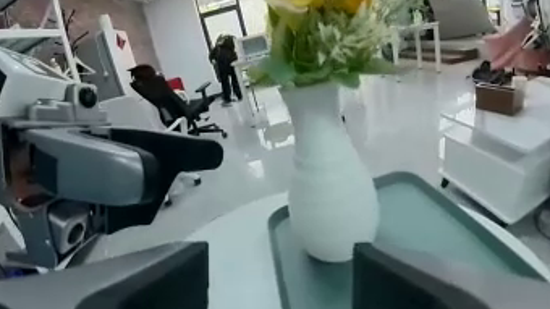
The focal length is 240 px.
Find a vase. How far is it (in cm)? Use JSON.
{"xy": [335, 207], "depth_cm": 22.6}
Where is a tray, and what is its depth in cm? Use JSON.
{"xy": [421, 219], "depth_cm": 28.0}
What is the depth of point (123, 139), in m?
0.189
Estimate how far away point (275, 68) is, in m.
0.196
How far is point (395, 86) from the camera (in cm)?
306.7
